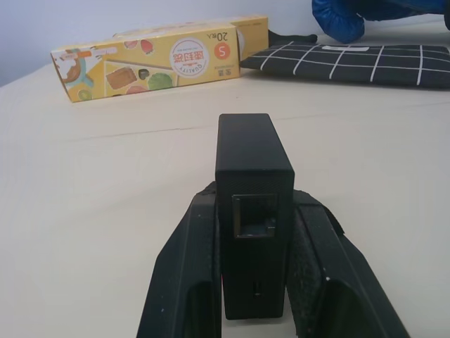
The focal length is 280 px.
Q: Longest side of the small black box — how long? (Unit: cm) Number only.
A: 7.1
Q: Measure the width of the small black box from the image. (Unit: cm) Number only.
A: 1.9
